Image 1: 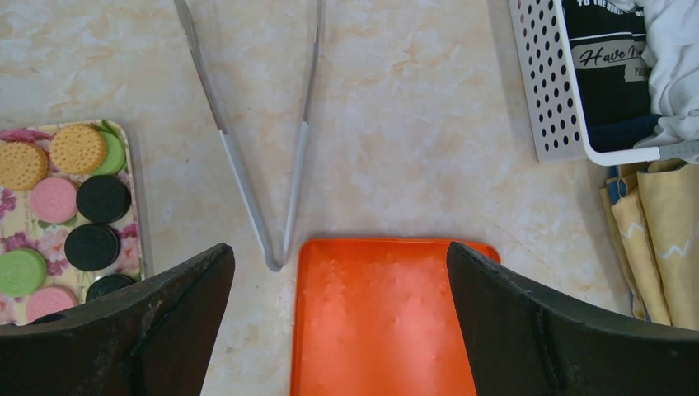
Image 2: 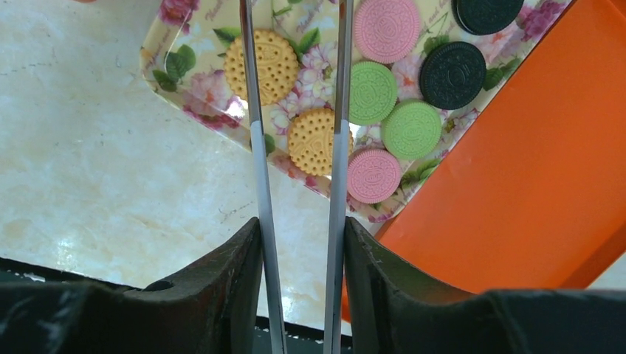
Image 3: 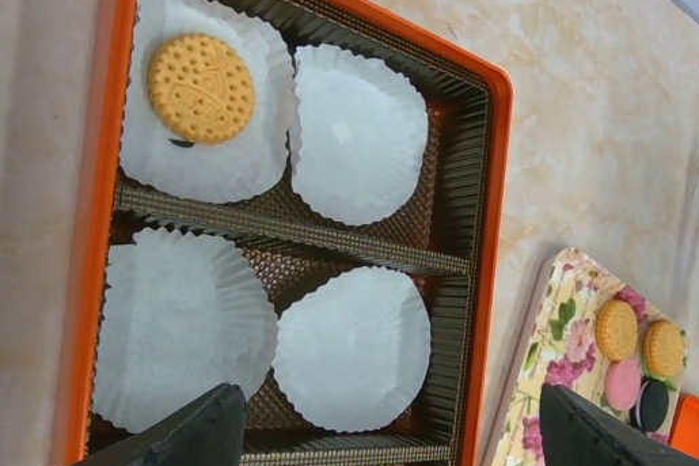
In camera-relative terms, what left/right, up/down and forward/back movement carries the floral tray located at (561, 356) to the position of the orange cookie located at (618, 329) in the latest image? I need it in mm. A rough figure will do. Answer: Right: 53 millimeters, up: 20 millimeters, forward: 24 millimeters.
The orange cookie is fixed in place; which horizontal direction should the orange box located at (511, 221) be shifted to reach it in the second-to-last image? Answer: Left.
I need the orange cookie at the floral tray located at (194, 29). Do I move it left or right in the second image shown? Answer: Left.
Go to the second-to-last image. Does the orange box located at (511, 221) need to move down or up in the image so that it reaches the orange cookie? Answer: Up.
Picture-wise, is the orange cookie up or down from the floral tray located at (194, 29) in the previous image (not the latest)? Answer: Down.
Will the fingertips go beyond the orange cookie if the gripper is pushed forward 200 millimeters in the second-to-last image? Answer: Yep.
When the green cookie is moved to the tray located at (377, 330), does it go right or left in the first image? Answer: Right.
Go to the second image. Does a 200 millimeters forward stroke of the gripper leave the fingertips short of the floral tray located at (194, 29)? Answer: Nope.
